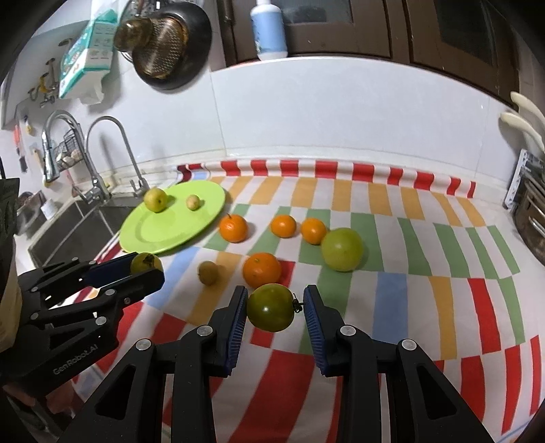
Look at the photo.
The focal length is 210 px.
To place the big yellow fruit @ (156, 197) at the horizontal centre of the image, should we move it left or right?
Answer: Right.
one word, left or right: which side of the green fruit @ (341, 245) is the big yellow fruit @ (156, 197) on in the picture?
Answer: Left.
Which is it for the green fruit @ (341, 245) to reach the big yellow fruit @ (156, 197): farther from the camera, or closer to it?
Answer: Farther.
